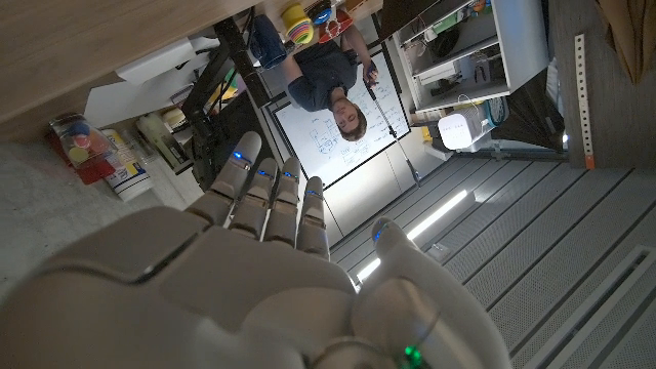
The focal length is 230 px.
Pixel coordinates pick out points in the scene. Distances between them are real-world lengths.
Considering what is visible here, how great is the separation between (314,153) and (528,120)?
5.697 ft

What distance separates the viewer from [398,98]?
218.9cm

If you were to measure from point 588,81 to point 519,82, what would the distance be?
1.080 ft

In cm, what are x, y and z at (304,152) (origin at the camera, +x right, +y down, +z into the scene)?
(-16.5, -30.8, 199.9)

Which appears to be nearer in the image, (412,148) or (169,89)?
(169,89)

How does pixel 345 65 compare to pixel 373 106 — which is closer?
pixel 345 65

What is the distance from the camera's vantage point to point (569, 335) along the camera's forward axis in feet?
3.405

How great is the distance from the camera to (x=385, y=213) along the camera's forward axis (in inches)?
98.71

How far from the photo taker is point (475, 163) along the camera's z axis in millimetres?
2417

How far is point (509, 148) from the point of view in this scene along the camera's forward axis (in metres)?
2.164

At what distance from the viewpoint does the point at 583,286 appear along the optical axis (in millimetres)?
1160

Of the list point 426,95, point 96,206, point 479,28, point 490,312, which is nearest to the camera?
point 96,206

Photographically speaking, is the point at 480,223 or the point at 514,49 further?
the point at 480,223

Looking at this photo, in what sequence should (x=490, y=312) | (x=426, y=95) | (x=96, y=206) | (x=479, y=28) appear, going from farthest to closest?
(x=426, y=95) > (x=479, y=28) > (x=490, y=312) > (x=96, y=206)

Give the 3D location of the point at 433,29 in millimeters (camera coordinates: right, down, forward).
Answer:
(863, -1173, 1792)

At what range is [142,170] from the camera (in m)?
0.797

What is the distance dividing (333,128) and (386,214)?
1068mm

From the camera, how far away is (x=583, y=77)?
1.372 meters

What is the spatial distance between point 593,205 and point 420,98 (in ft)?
4.910

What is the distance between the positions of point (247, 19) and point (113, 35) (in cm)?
29.2

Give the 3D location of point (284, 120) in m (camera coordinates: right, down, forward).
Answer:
(-0.329, -0.539, 1.903)

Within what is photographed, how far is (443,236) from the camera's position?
1.853 m

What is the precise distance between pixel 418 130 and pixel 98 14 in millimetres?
2640
